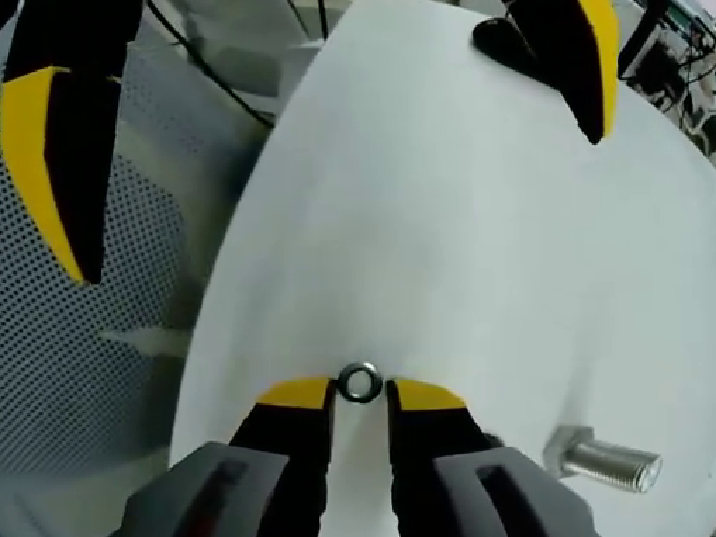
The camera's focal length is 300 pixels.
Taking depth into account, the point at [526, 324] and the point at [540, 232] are 5.3 centimetres apart.
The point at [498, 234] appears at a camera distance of 14.6 centimetres.
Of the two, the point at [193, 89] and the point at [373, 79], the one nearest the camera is the point at [193, 89].
